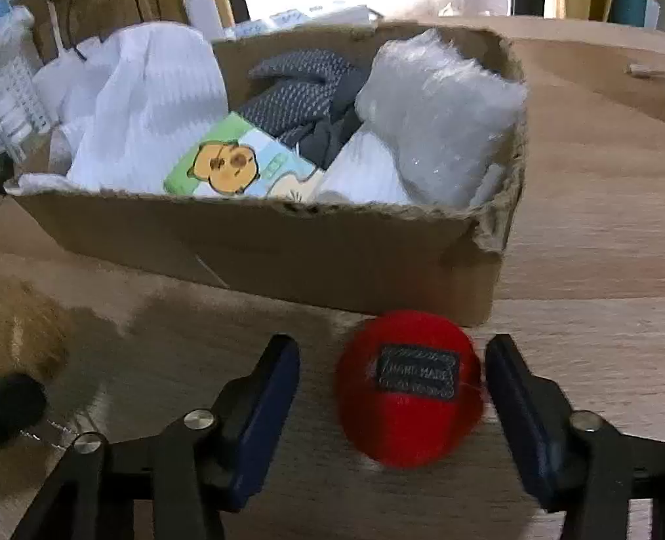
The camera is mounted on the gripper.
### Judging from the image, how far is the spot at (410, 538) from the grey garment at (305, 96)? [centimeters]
19.1 centimeters.

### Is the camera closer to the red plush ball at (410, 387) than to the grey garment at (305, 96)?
Yes.

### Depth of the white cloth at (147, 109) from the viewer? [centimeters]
18.8 centimeters.

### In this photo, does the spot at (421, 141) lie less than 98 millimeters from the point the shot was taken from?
No.

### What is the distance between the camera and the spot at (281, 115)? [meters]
0.193 meters.

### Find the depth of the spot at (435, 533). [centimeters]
10.6 centimeters.

